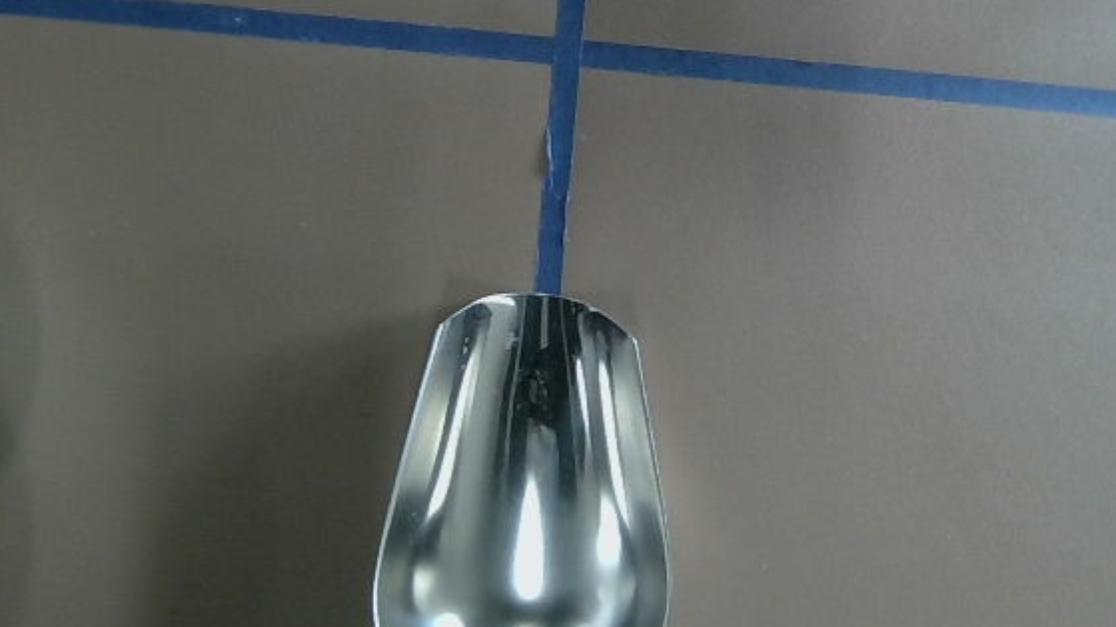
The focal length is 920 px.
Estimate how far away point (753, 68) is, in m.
0.344
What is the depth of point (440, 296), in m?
0.338
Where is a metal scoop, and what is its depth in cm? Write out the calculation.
Pixel: (522, 600)
Endpoints: (389, 508), (665, 554)
Apparent size = √((665 - 389)² + (554 - 508)²) = 280 px
True size ≈ 9.6 cm
Depth = focal length · true size / apparent size = 920 · 9.6 / 280 = 31.5 cm
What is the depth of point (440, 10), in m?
0.335
